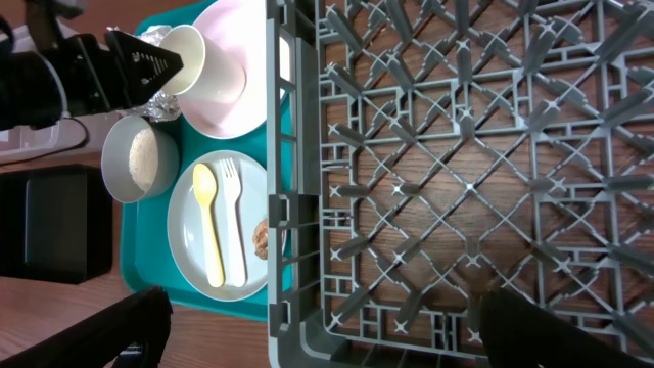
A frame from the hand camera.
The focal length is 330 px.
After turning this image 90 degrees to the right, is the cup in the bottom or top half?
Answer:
Top.
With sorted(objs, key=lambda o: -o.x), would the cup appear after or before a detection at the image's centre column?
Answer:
After.
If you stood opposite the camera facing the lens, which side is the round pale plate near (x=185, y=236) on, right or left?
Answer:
Right.
